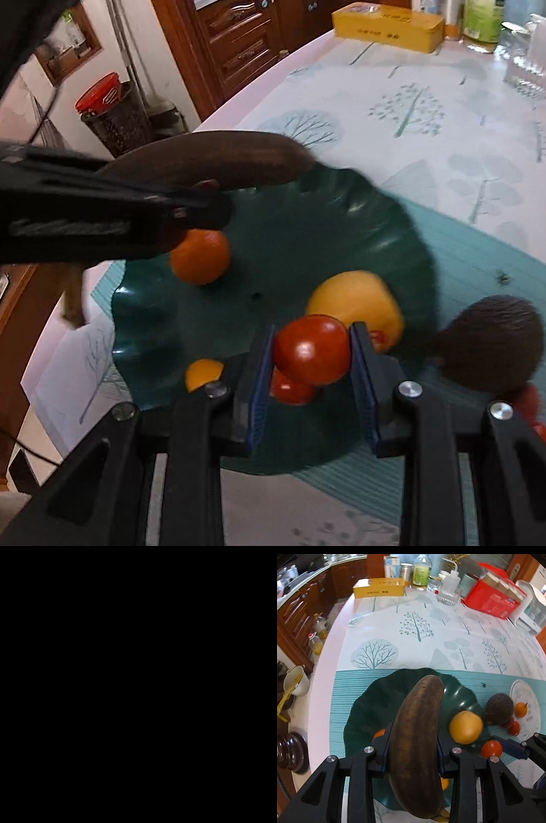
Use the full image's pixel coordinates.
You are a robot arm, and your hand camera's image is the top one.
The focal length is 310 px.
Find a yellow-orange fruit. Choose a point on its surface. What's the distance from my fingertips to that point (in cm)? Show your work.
Where the fingertips would meet: at (314, 335), depth ≈ 12.9 cm
Yellow-orange fruit: at (361, 299), depth ≈ 16.3 cm
Forward = object depth - fingertip depth = 16.3 - 12.9 = 3.4 cm
Right of the fingertips ≈ 2.6 cm
Down from the fingertips ≈ -1.0 cm
Distance = √(forward² + right² + down²) = √(3.4² + 2.6² + (-1.0)²) = 4.4 cm
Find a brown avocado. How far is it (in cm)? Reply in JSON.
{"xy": [487, 343], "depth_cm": 14.1}
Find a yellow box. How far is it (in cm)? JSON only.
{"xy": [384, 26], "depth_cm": 40.2}
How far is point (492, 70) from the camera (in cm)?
37.0
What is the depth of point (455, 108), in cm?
31.8
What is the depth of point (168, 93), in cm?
113.6
